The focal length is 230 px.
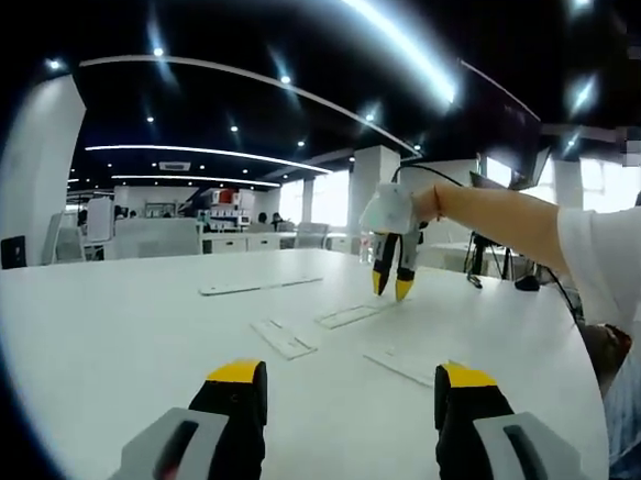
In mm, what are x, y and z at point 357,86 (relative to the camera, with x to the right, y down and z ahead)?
(428, -2038, 2559)

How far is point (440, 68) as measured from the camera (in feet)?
6.104

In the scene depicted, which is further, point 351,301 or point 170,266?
point 170,266

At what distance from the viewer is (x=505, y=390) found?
12.5cm

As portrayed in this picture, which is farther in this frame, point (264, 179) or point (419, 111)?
point (264, 179)

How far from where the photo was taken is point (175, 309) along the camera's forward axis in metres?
0.318

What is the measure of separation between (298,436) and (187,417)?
0.314 feet

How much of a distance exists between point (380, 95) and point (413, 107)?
56.6 centimetres

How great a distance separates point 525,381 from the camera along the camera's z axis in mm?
125

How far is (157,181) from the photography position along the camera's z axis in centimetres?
549.5

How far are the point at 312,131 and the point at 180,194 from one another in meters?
4.517

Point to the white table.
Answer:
(121,335)

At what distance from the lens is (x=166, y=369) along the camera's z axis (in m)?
0.163

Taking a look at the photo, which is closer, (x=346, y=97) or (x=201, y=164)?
(x=346, y=97)

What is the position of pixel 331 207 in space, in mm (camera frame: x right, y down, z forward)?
(274, -840, 5905)

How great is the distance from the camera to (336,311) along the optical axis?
360 millimetres

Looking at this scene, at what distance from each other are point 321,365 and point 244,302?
0.223 metres

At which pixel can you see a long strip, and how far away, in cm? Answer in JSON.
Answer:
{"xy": [258, 285], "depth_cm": 49.9}

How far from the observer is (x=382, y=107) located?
2997 millimetres
